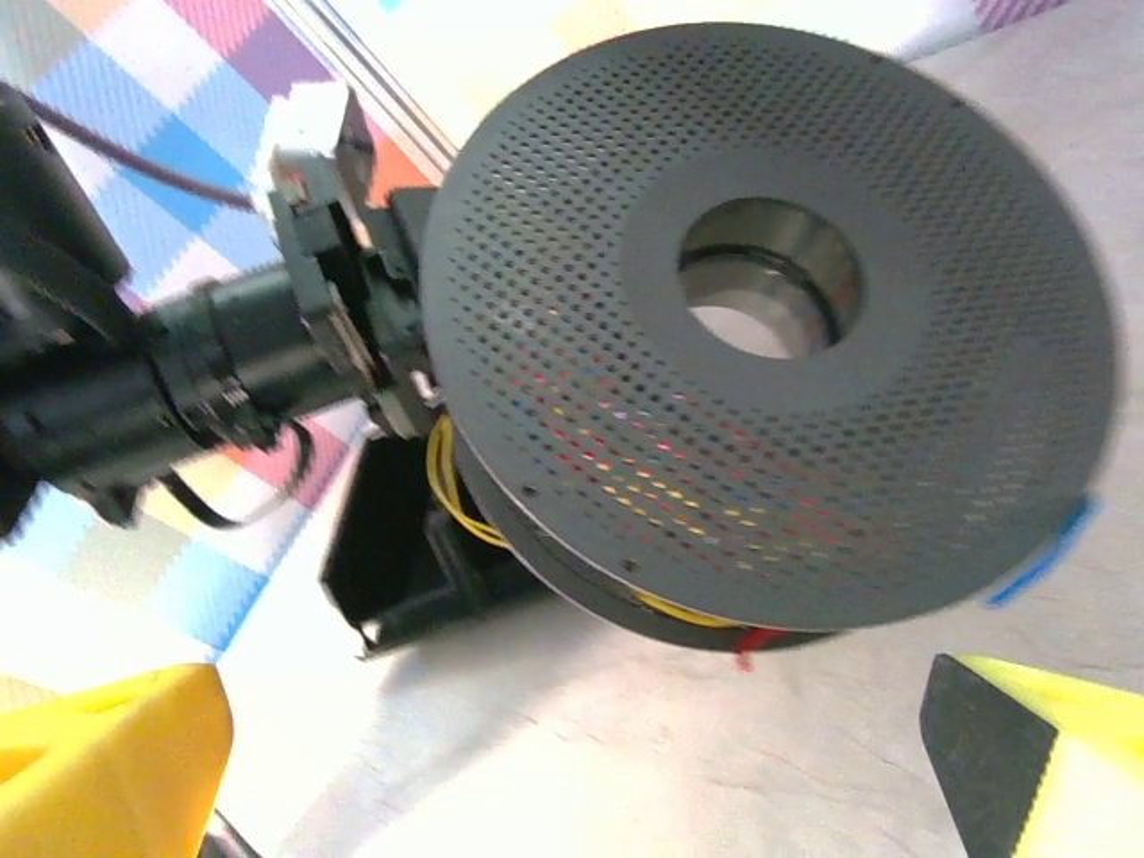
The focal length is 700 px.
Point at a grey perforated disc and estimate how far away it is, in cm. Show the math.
Position in the image: (848, 483)
Opposite edges: (434, 203), (1100, 449)
Apparent size = √((1100 - 434)² + (449 - 203)²) = 710 px
Actual size ≈ 18.8 cm
Distance = focal length · actual size / apparent size = 700 · 18.8 / 710 = 18.5 cm
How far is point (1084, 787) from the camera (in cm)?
6.6
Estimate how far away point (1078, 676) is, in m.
0.257
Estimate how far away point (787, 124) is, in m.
0.215
